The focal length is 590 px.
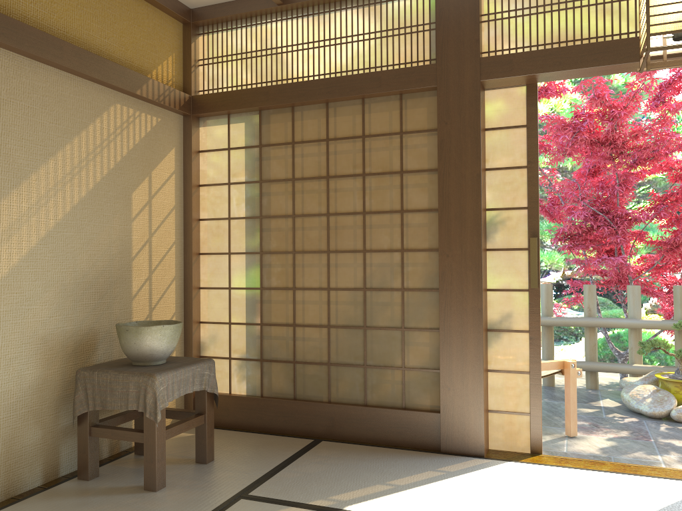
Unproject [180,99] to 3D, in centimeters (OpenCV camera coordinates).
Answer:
(-112, -109, 414)

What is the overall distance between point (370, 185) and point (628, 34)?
5.59ft

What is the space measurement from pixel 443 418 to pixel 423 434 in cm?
19

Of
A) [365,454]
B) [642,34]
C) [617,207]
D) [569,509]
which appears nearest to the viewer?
[642,34]

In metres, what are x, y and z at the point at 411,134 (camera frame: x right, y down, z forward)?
(0.45, -0.77, 3.74)

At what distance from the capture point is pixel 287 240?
13.3ft

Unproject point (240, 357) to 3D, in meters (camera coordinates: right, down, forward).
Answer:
(-0.71, 0.72, 4.18)

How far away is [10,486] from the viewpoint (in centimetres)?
293

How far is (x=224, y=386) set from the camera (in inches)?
167

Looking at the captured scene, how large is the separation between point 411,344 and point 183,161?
208 centimetres

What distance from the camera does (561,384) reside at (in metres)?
6.49

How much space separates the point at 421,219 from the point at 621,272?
3411 millimetres

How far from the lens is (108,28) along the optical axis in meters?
3.59

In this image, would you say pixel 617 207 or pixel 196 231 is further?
pixel 617 207

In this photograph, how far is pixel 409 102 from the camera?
3751 millimetres

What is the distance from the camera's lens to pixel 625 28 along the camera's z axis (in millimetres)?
3300

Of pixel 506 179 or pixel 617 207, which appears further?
pixel 617 207

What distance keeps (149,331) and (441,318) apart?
1682 millimetres

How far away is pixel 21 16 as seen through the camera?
3026mm

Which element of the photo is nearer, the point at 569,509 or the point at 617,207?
the point at 569,509

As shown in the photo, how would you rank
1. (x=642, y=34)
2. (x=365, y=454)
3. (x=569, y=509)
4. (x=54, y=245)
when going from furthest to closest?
(x=365, y=454) > (x=54, y=245) > (x=569, y=509) > (x=642, y=34)

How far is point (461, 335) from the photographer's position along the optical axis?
11.6 feet

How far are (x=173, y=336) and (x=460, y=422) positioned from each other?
5.72 feet
